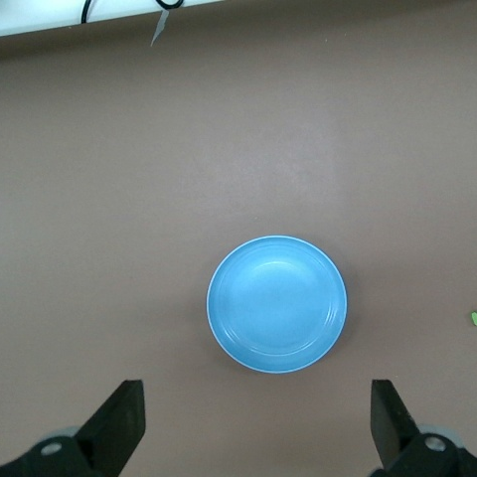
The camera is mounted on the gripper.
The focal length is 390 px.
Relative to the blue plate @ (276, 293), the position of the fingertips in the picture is lower.
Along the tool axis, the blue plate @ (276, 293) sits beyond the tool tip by 40 cm.
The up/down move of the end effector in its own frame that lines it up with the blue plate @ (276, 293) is 5 cm down.
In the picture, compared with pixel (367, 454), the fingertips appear higher.
